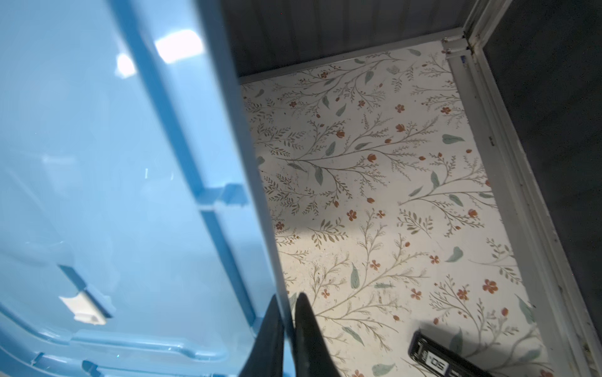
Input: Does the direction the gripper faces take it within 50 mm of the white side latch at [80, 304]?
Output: No.
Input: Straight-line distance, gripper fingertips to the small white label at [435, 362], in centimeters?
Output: Around 27.0 cm.
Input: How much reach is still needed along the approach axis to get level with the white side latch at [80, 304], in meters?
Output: Around 0.017 m.
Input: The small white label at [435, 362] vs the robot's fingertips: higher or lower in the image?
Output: Lower.
